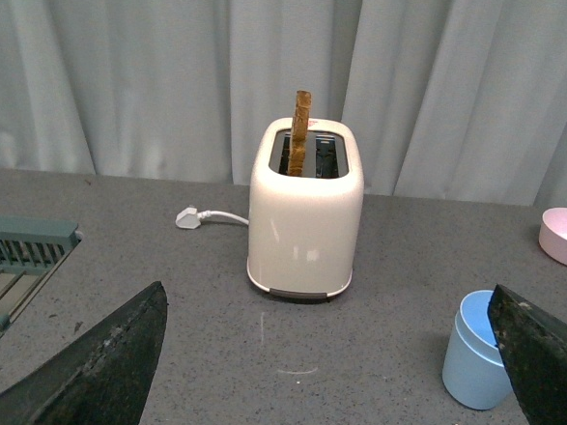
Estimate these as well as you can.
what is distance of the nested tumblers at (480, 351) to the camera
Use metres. 0.337
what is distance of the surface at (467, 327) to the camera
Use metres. 0.347
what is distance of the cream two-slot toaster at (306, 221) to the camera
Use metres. 0.421
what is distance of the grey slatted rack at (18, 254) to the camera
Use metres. 0.612
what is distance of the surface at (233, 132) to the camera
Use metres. 0.695
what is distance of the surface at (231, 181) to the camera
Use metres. 0.757
